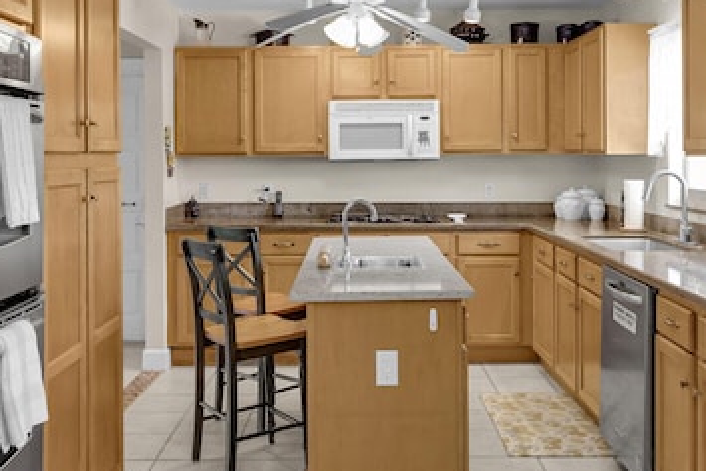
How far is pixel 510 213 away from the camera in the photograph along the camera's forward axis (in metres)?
5.76

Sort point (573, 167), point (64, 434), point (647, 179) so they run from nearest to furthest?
point (64, 434) < point (647, 179) < point (573, 167)

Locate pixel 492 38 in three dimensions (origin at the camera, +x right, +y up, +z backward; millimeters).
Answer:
(1088, 1541, -5635)

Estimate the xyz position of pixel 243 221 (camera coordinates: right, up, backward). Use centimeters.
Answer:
(-83, 11, -559)

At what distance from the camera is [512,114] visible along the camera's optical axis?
5.37 meters

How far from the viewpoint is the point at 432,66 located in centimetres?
532

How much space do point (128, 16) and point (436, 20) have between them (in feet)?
7.85

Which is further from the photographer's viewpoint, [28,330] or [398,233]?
[398,233]

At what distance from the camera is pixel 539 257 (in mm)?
4815

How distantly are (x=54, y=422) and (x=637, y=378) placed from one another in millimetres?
2226

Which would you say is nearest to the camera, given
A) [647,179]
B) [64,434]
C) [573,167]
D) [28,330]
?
[28,330]

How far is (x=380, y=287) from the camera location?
2.76 meters

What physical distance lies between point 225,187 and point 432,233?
170 centimetres

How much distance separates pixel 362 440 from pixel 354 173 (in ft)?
10.8

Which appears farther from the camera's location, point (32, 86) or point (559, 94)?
point (559, 94)

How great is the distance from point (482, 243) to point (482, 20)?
1.79 metres

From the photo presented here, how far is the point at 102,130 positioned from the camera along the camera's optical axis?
277cm

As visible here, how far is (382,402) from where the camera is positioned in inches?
106

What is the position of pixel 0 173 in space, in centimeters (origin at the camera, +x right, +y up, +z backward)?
(-88, 16, -185)

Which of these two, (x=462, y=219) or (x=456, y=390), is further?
(x=462, y=219)

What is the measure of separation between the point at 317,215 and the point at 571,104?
2073 millimetres

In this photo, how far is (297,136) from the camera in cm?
538

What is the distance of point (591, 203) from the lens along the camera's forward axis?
210 inches
